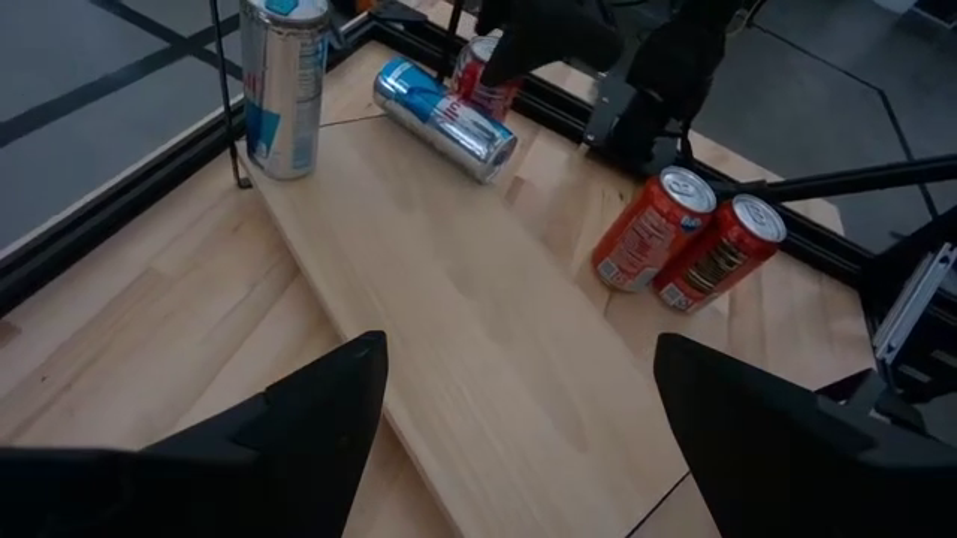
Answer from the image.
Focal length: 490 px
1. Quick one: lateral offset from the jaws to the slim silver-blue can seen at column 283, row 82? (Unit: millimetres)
left 144 millimetres
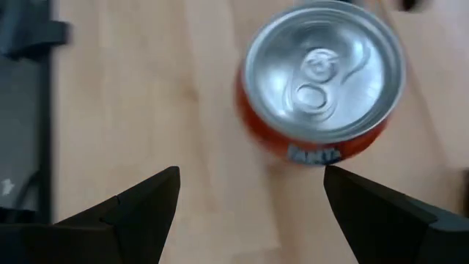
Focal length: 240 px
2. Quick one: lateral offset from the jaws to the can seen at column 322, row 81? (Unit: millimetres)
right 22 millimetres
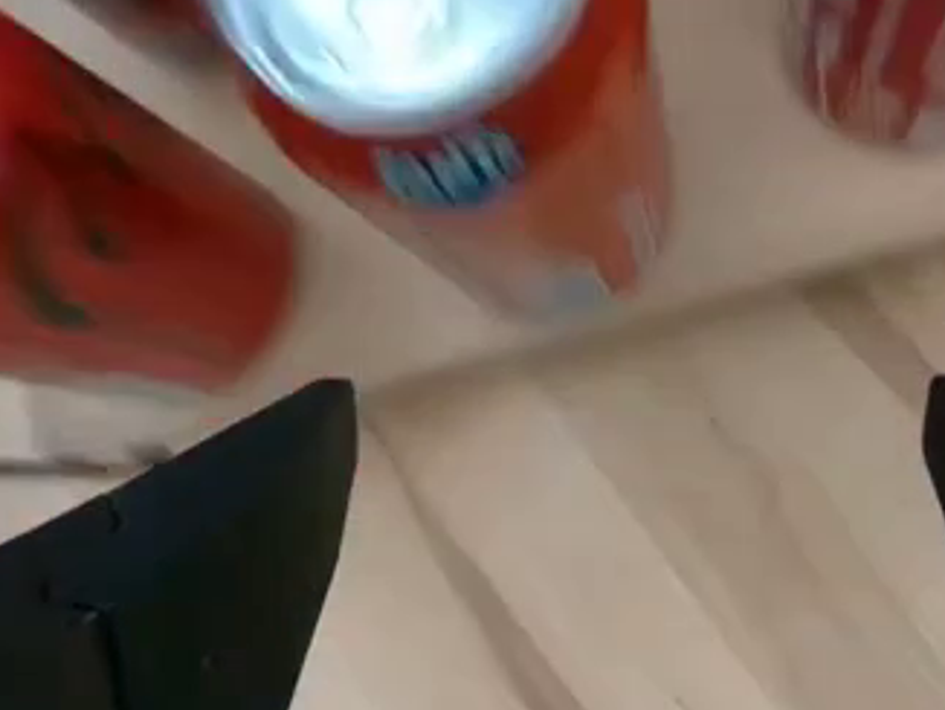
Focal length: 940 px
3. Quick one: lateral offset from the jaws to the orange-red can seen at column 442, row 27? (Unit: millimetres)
left 27 millimetres
